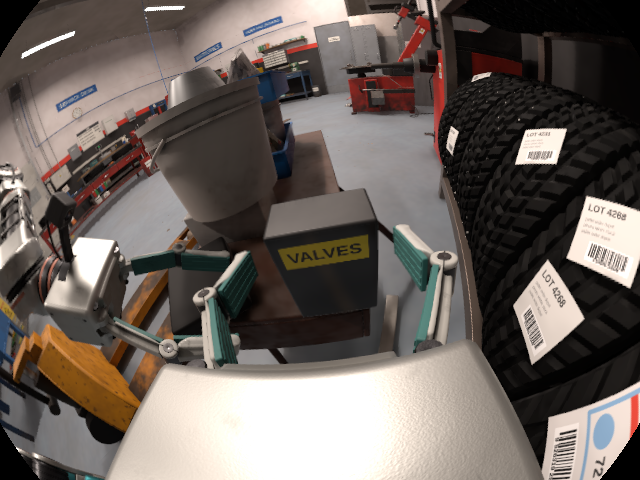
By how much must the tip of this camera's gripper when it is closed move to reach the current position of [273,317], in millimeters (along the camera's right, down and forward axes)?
(-60, 83, 90)

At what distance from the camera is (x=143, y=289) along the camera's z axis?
32.74 inches

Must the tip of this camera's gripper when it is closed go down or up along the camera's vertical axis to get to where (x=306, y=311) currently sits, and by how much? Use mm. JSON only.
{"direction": "down", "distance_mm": 68}

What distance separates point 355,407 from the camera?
1.44 inches

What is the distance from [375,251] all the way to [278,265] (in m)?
0.08

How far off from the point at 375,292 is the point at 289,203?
125mm

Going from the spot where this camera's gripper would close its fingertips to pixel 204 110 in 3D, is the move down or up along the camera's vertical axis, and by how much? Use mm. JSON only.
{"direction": "up", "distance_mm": 166}

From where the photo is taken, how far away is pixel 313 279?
0.20 meters

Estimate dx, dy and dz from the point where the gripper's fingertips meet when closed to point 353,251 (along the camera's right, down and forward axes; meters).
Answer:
(0.026, -0.004, 0.008)

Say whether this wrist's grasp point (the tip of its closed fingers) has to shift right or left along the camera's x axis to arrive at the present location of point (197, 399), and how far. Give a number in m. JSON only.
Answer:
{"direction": "left", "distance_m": 0.033}

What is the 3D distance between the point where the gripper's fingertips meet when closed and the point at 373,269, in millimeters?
55

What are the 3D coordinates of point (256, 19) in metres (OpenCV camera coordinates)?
(-1.802, -6.258, 3.886)

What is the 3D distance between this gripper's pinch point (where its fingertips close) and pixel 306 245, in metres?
0.01

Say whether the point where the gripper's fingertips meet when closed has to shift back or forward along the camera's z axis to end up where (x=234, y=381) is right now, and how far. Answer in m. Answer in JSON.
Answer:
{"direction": "back", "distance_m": 0.125}

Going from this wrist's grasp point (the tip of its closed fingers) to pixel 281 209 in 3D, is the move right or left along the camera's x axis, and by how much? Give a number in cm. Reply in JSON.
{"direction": "left", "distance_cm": 3.6}

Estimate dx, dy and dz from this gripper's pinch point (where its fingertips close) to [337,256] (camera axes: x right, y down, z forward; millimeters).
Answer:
(13, 0, 11)

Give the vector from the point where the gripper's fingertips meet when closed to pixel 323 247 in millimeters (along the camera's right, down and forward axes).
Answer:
(1, -7, 3)

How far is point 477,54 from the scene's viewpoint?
2.191 ft

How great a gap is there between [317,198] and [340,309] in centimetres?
12.8

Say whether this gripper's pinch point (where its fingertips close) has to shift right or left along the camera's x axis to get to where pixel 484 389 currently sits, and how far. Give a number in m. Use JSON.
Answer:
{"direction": "right", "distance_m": 0.033}
